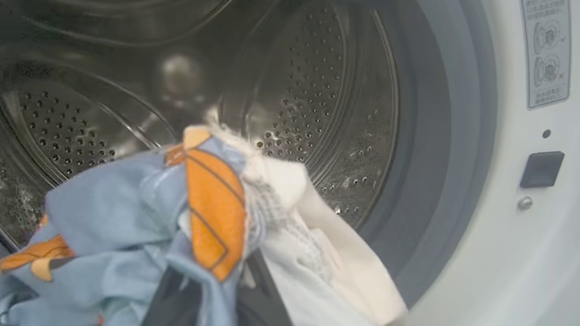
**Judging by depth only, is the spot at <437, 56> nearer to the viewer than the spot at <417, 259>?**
Yes.

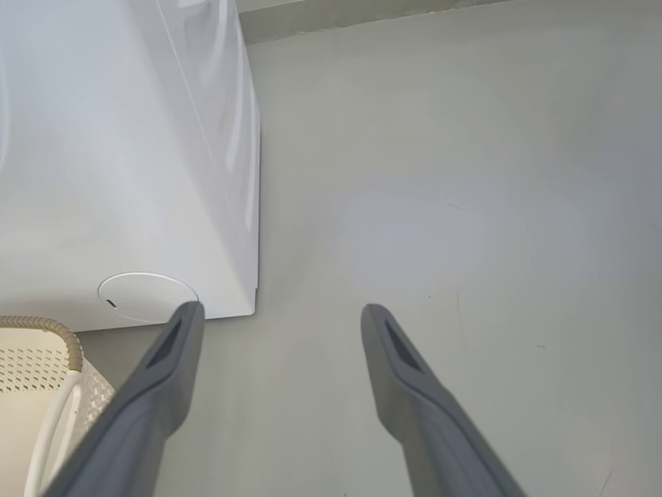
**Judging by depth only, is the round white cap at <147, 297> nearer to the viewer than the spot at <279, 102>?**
Yes.

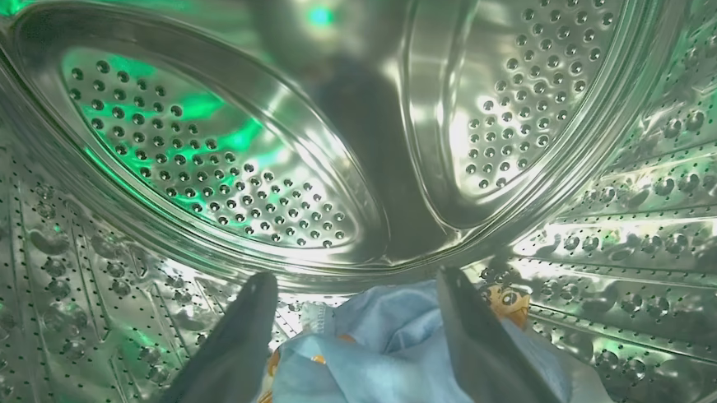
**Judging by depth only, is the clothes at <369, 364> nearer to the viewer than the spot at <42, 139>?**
Yes.

